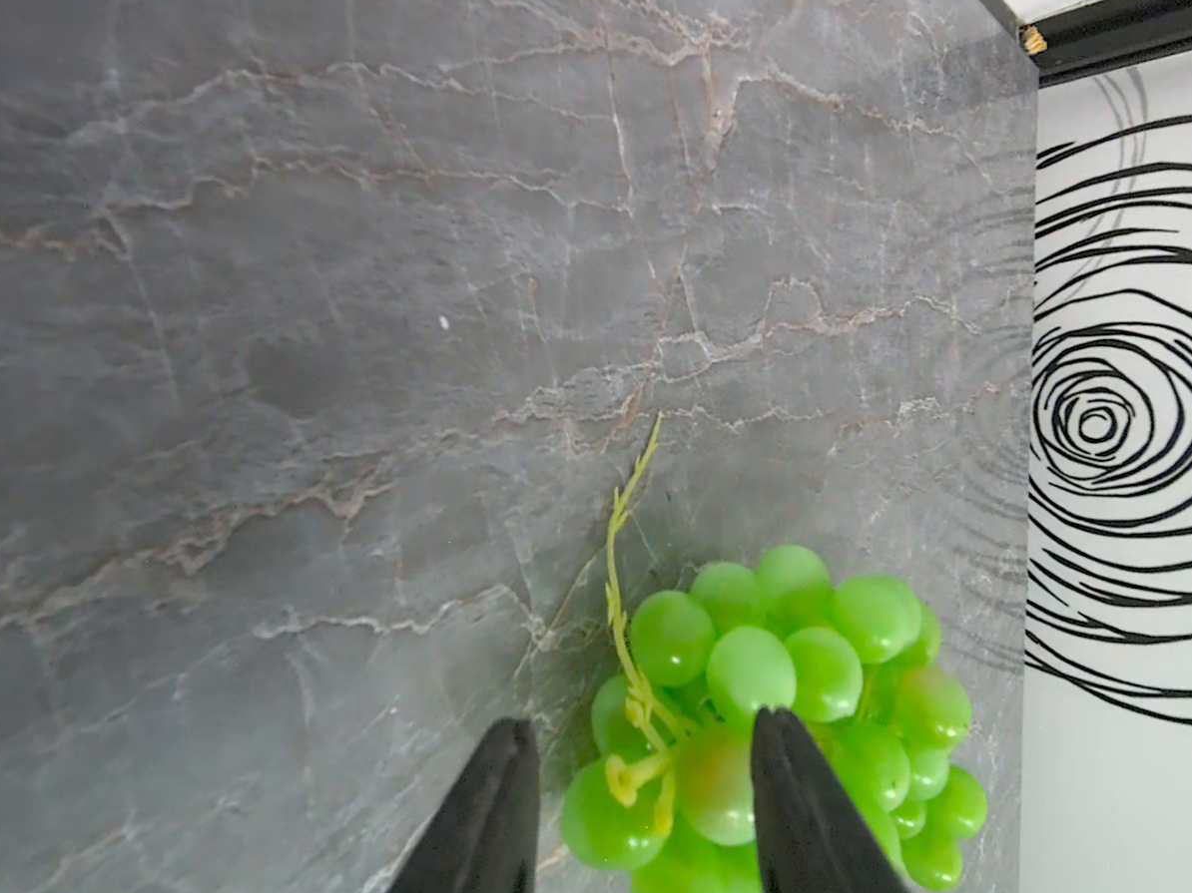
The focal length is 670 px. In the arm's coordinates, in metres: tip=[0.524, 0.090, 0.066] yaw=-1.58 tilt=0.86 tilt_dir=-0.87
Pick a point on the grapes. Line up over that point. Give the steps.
Grapes: pixel (809, 666)
Going straight down, the gripper lands at: (457, 645)
Error right in the picture ≈ 0.059 m
Error up in the picture ≈ -0.007 m
Picture right, in the arm's axes = (cos(yaw), sin(yaw)) = (cos(-1.58), sin(-1.58)) = (-0.009, -1.000)
Picture up, in the arm's axes = (-sin(yaw), cos(yaw)) = (1.000, -0.009)
Move = error right × picture right + error up × picture up = 0.059 × (-0.009, -1.000) + (-0.007) × (1.000, -0.009) = (-0.008, -0.059) m
Goal = tip + move = (0.524, 0.090) + (-0.008, -0.059) = (0.516, 0.031) m
Distance to move = √((-0.008)² + (-0.059)²) = 0.060 m
Lined up to begin with (within 0.02 m)? 0.060 ≥ 0.02, so no
